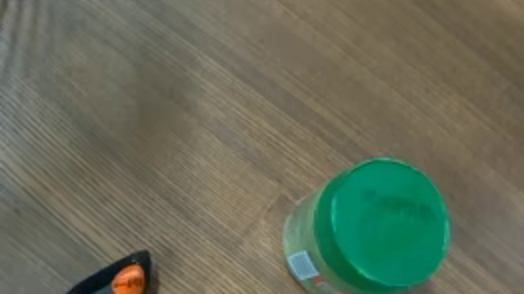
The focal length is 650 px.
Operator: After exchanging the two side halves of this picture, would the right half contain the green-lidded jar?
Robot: no
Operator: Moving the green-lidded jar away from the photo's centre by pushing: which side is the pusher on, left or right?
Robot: left
